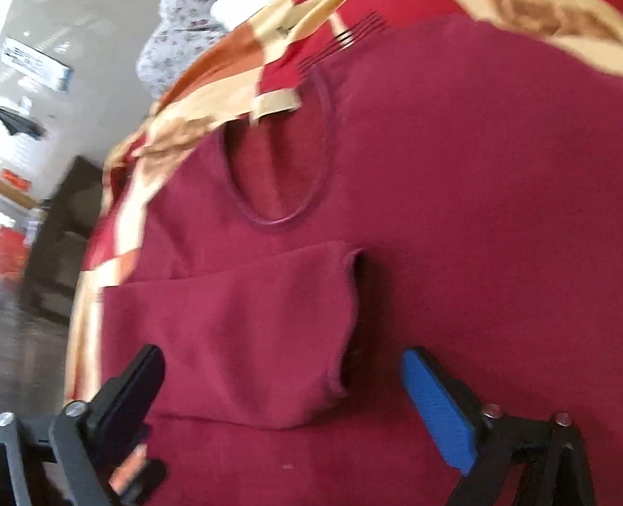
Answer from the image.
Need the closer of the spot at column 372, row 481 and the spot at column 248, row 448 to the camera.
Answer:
The spot at column 372, row 481
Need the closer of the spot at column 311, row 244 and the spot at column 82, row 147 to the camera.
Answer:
The spot at column 311, row 244
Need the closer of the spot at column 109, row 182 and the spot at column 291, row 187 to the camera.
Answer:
The spot at column 291, row 187
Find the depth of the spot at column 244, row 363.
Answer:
15.0 centimetres
